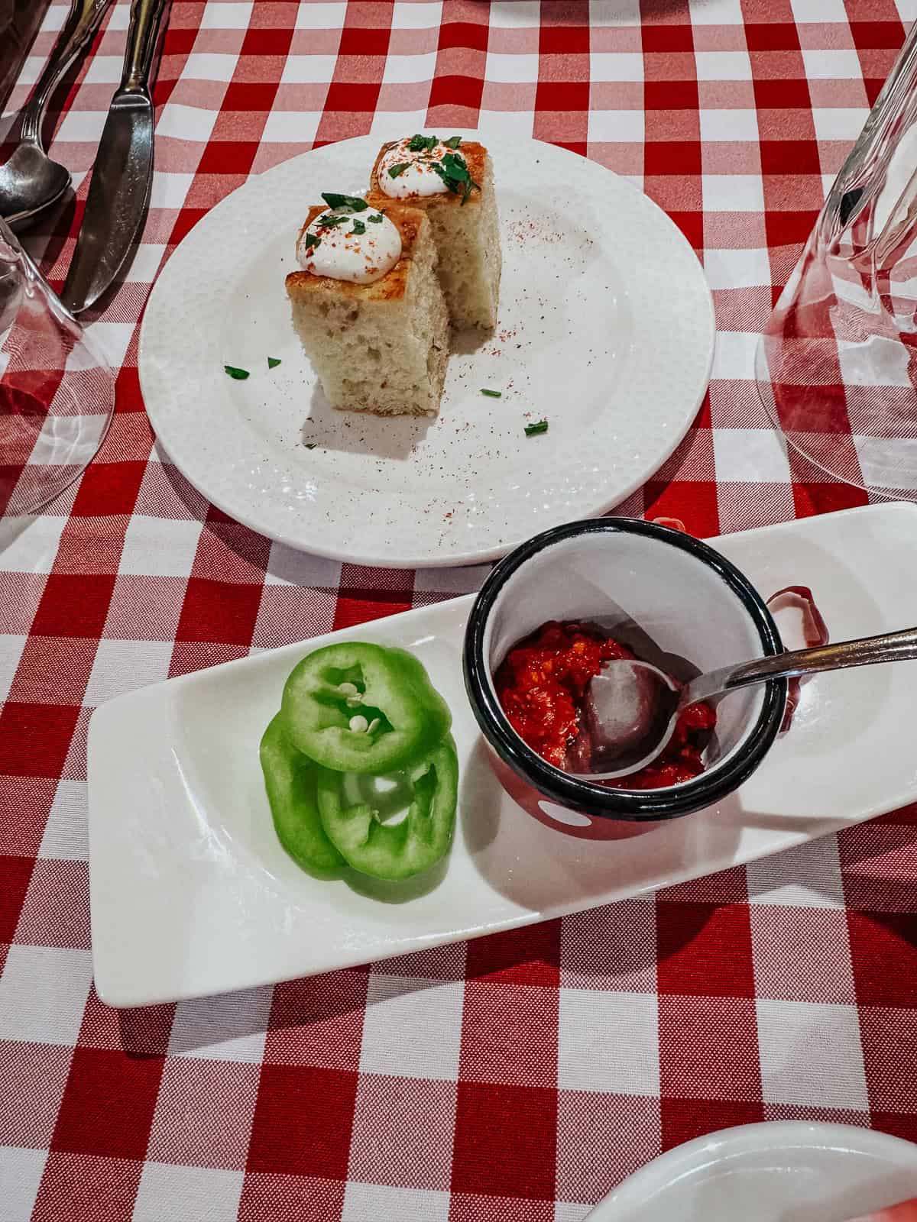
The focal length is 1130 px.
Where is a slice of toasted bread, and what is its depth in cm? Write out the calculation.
Pixel: (379, 328)
Endpoints: (372, 411), (389, 201)
Size in the image = √((389 - 372)² + (411 - 201)²) = 211 px
True size ≈ 7.2 cm
Depth = focal length · true size / size in the image = 1130 · 7.2 / 211 = 38.6 cm
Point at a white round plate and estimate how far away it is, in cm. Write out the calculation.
Pixel: (477, 456)
Endpoints: (150, 402), (712, 334)
Size in the image = √((712 - 150)² + (402 - 334)²) = 566 px
True size ≈ 20.1 cm
Depth = focal length · true size / size in the image = 1130 · 20.1 / 566 = 40.1 cm
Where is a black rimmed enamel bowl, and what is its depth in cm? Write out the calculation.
Pixel: (657, 626)
Endpoints: (588, 521), (666, 819)
Size in the image = √((666 - 588)² + (819 - 521)²) = 308 px
True size ≈ 7.6 cm
Depth = focal length · true size / size in the image = 1130 · 7.6 / 308 = 27.9 cm
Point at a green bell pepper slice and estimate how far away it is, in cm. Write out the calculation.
Pixel: (362, 708)
Endpoints: (283, 699), (452, 719)
Size in the image = √((452 - 283)² + (719 - 699)²) = 170 px
True size ≈ 4.4 cm
Depth = focal length · true size / size in the image = 1130 · 4.4 / 170 = 29.2 cm
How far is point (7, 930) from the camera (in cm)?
32.0
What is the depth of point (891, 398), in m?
0.379
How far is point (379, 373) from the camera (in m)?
0.390
